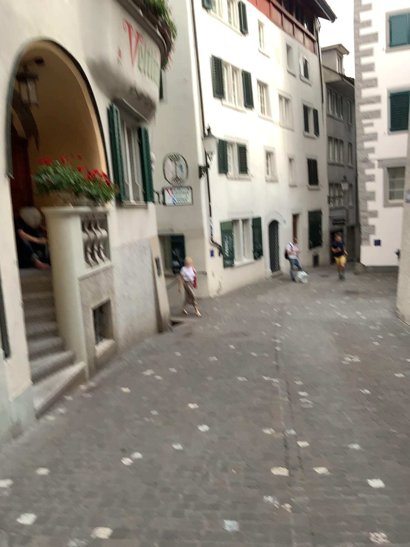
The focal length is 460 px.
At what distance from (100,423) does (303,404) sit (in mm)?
2055

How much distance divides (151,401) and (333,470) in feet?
7.43

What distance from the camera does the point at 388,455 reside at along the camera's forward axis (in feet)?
11.5

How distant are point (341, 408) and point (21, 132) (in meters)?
4.32

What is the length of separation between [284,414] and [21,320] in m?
2.69

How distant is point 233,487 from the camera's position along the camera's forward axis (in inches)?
123

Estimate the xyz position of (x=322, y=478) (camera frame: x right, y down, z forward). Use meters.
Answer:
(0.82, 1.45, 3.20)

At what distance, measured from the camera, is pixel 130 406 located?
4.87m

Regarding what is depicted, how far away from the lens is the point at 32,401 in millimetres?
4551

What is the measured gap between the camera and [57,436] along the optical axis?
408 cm

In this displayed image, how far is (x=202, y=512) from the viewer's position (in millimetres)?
2811

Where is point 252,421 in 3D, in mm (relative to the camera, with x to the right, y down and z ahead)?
(441, 1425, 4371)

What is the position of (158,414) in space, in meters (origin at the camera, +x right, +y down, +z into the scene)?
(-0.48, 1.44, 4.60)

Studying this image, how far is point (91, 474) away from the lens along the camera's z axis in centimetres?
333

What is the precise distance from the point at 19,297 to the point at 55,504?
6.91 feet

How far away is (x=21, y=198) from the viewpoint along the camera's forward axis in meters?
4.93

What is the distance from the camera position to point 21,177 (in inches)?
190
